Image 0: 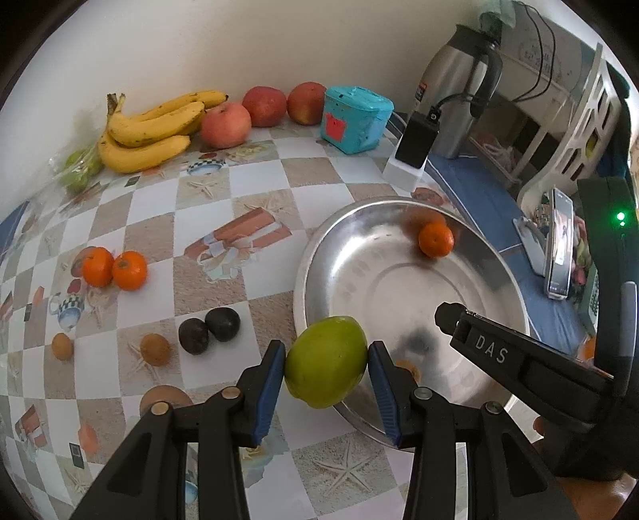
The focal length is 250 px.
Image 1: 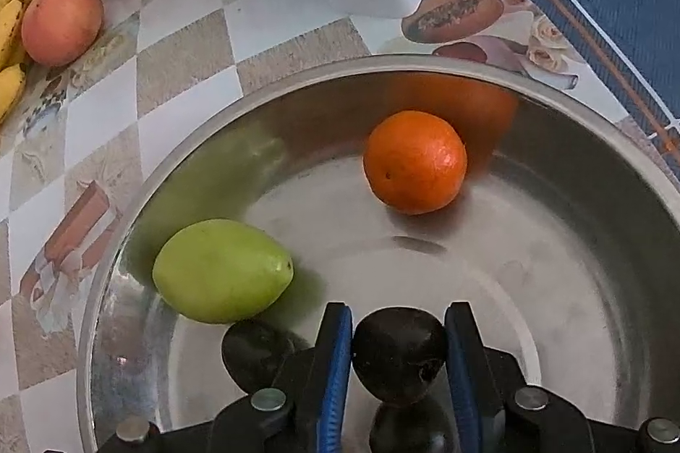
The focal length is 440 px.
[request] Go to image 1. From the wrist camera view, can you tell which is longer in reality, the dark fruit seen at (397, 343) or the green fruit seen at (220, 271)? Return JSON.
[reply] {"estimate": "green fruit"}
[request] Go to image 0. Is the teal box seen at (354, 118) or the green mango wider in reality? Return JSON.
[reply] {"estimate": "teal box"}
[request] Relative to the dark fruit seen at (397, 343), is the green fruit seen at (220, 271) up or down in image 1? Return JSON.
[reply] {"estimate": "up"}
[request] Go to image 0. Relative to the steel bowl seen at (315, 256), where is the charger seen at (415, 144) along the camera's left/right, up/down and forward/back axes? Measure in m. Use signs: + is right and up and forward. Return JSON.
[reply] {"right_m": 0.118, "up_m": 0.147, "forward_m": 0.059}
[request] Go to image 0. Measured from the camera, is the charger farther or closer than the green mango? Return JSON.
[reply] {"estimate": "farther"}
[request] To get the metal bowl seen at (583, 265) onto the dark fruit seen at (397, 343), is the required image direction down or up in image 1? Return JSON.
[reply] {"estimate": "down"}
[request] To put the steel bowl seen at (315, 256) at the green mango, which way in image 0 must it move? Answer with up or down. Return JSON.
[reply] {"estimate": "down"}
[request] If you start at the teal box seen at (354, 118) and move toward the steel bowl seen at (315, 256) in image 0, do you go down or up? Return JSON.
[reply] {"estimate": "down"}
